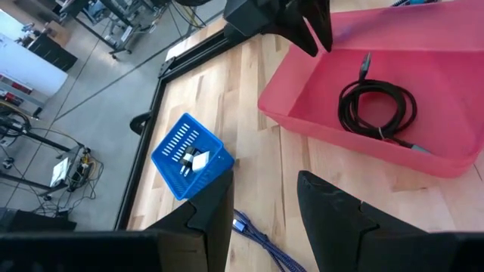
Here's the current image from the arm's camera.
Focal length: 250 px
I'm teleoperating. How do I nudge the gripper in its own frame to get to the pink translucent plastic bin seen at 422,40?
Right 22.7 cm, up 6.8 cm, forward 25.3 cm.
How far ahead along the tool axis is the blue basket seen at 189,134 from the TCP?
~37.5 cm.
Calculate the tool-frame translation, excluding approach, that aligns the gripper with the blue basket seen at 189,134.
Left 12.3 cm, down 10.9 cm.
